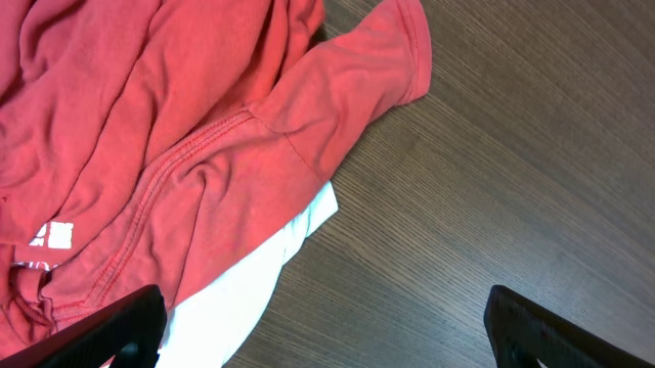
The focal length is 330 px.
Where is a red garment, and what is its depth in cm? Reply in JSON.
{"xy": [133, 75], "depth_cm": 17.1}
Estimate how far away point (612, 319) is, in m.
0.298
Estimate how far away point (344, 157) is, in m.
0.215
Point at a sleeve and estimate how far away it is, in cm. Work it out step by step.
Pixel: (360, 75)
Edge pixels: (323, 43), (383, 112)
Apparent size = √((383 − 323)² + (112 − 43)²) = 91 px
Physical size ≈ 5.7 cm
Distance from the camera = focal length × physical size ÷ apparent size = 330 × 5.7 ÷ 91 = 20.7 cm
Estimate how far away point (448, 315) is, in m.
0.258
